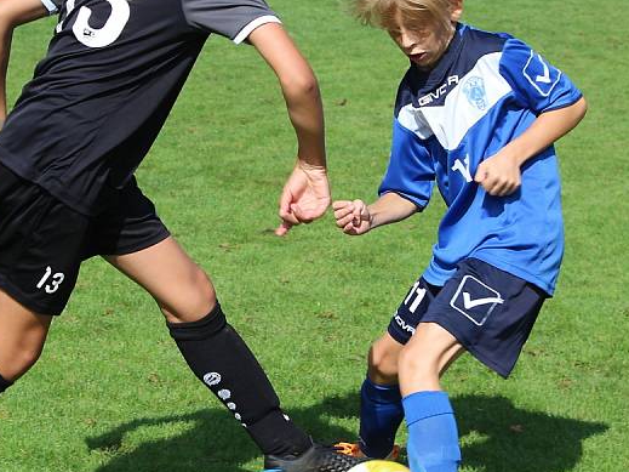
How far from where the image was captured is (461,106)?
4239mm

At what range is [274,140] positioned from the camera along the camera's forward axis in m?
9.73

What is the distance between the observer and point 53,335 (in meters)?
6.04

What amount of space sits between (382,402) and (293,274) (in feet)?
7.96

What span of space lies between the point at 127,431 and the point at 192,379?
59 cm

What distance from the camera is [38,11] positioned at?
3936mm

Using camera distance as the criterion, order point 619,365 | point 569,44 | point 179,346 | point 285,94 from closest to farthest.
point 285,94 < point 179,346 < point 619,365 < point 569,44

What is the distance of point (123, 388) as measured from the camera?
5461 millimetres

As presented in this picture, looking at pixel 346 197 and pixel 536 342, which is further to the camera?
pixel 346 197

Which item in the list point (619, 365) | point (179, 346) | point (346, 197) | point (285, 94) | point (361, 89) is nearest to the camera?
point (285, 94)

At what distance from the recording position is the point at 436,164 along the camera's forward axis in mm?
4472

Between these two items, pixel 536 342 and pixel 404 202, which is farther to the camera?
pixel 536 342

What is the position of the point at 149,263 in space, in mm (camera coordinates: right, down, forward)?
(-530, 90, 4160)

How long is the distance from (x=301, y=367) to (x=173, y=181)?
311cm

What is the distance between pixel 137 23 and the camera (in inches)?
147

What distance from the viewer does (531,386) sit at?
5675mm

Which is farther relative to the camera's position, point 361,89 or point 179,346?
point 361,89

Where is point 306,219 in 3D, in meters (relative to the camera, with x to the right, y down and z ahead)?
(-0.03, -0.05, 3.83)

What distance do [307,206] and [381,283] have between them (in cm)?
318

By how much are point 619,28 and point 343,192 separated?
731 centimetres

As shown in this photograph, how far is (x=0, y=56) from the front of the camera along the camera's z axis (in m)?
3.97

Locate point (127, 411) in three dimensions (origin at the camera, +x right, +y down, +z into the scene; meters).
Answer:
(-0.76, 0.71, 5.25)

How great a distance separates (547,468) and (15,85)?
7.35 metres
